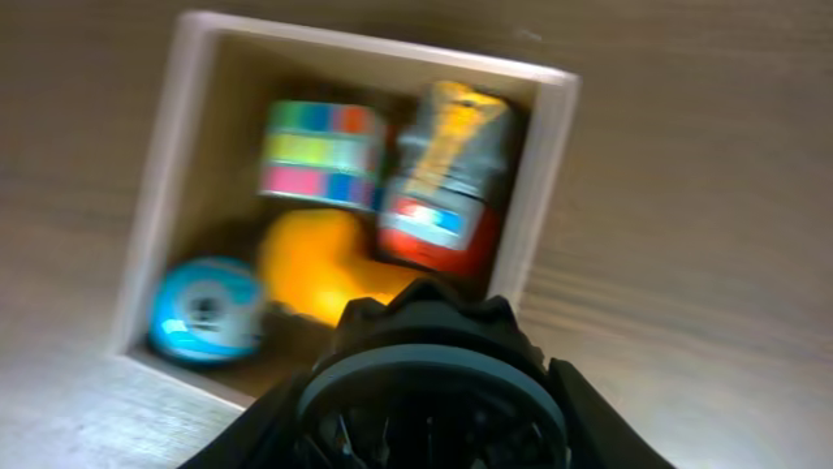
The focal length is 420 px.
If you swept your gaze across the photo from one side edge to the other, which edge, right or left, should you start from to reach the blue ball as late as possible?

right

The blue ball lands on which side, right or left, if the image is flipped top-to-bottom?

left

